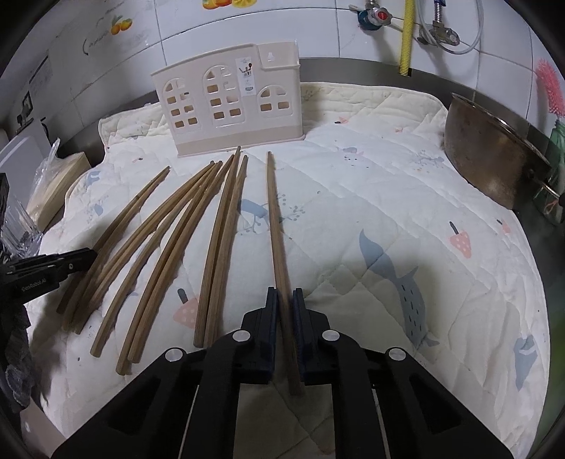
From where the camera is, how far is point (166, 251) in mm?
157

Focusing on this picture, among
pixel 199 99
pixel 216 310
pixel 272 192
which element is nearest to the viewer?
pixel 216 310

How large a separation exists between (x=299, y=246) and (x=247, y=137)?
0.626 ft

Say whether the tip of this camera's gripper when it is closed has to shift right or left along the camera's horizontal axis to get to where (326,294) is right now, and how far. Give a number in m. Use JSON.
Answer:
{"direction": "right", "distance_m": 0.026}

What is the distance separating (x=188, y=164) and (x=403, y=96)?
15.09 inches

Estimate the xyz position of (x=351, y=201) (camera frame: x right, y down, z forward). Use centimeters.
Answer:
(6.1, -3.3, 18.1)

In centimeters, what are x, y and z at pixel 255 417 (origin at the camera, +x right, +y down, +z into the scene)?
(-1.3, 9.1, 8.3)

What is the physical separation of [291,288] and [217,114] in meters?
0.237

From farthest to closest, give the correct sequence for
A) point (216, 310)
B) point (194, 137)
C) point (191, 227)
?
1. point (194, 137)
2. point (191, 227)
3. point (216, 310)

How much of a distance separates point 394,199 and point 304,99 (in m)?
0.252

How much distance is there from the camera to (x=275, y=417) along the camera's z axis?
0.083 m

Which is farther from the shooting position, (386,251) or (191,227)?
(191,227)

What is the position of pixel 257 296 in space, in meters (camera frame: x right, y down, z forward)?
(-0.015, 0.035, 0.133)

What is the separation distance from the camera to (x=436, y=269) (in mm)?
126

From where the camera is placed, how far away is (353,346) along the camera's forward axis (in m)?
0.068

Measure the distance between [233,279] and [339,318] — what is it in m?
0.073

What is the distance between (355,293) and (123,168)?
0.414 metres

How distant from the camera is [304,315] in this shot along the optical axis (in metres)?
0.092

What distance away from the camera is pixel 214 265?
0.148 metres

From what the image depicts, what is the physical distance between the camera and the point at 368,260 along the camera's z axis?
0.140 metres

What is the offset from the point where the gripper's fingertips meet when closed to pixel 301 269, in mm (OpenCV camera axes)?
(12, -17, 13)

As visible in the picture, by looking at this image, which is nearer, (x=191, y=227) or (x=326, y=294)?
(x=326, y=294)

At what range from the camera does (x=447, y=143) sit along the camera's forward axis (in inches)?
8.52

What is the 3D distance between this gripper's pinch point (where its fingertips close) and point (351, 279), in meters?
0.045

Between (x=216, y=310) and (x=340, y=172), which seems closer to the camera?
(x=216, y=310)

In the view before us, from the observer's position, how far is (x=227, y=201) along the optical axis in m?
0.195

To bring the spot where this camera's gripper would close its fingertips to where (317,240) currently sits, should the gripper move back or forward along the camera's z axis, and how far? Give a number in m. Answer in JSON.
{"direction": "forward", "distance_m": 0.028}
